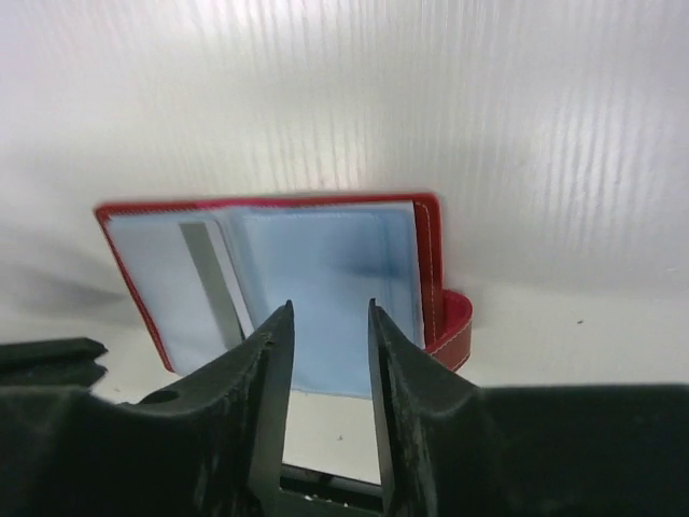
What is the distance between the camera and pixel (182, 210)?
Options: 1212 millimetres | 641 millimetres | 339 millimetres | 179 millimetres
179 millimetres

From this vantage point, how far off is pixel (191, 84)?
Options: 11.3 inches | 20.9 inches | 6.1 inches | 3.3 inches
6.1 inches

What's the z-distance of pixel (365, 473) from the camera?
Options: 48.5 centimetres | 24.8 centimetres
24.8 centimetres

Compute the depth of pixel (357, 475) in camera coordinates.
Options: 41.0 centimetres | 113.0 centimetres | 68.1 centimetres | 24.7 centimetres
24.7 centimetres

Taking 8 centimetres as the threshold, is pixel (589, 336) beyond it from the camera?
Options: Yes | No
Yes

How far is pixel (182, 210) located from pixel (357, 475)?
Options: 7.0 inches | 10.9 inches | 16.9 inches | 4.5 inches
7.0 inches

